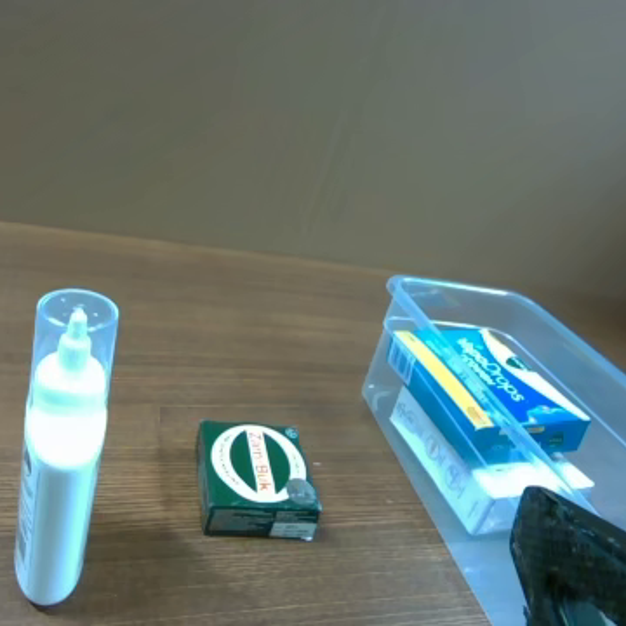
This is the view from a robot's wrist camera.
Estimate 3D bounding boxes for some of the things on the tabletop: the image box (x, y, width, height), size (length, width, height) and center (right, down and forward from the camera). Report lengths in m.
white plastic bottle: [14, 289, 104, 316], [0.042, 0.028, 0.138], [-0.103, 0.063, 0.221] m
green soap box: [196, 421, 126, 120], [0.066, 0.057, 0.029], [-0.035, 0.097, 0.320] m

